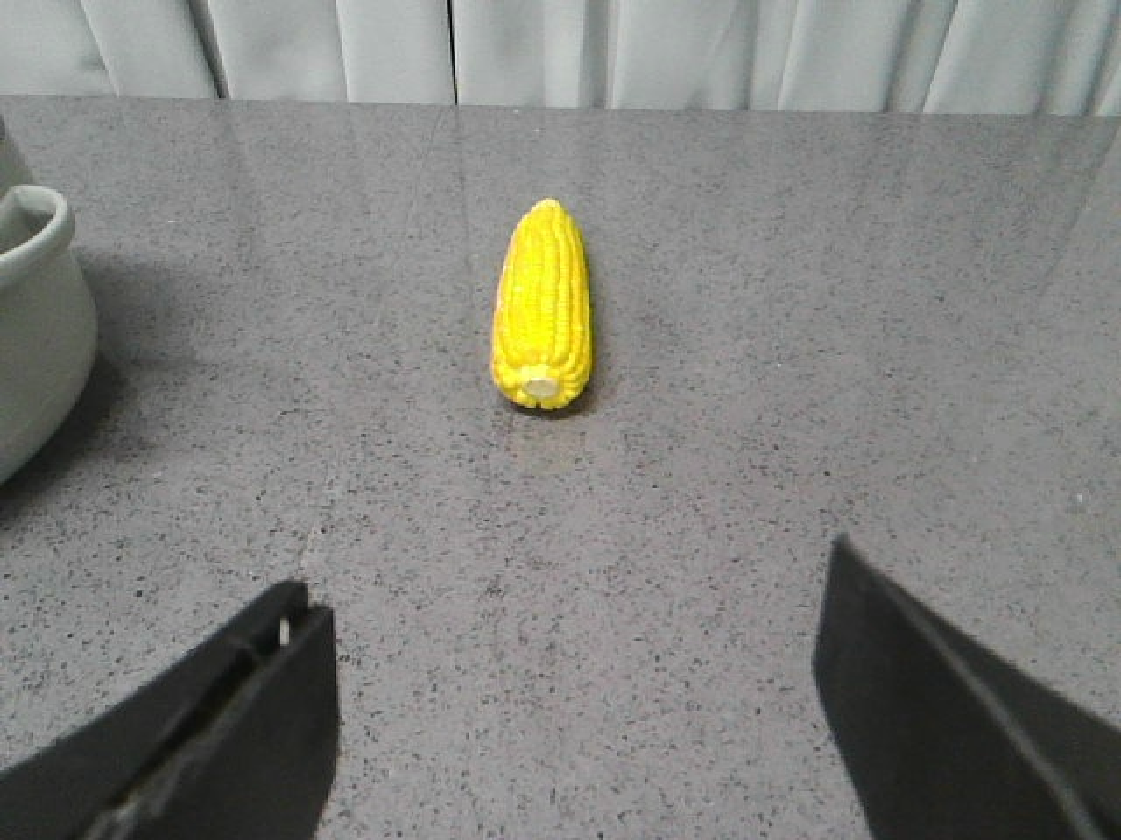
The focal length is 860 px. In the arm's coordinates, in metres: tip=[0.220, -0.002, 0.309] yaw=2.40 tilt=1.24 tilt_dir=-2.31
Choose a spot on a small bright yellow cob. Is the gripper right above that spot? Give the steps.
Small bright yellow cob: at (543, 314)
Where the gripper would land: below the image
Offset right in the image ≈ -0.013 m
Offset up in the image ≈ 0.296 m
Image right, in the arm's axes = (cos(yaw), sin(yaw)) = (cos(2.40), sin(2.40)) = (-0.737, 0.675)
Image up, in the arm's axes = (-sin(yaw), cos(yaw)) = (-0.675, -0.737)
Move = offset right × image right + offset up × image up = -0.013 × (-0.737, 0.675) + 0.296 × (-0.675, -0.737) = (-0.190, -0.227) m
Goal = tip + move = (0.220, -0.002) + (-0.190, -0.227) = (0.030, -0.229) m
Distance to move = √((-0.190)² + (-0.227)²) = 0.296 m
Lined up (within 0.02 m)? 0.296 ≥ 0.02, so no
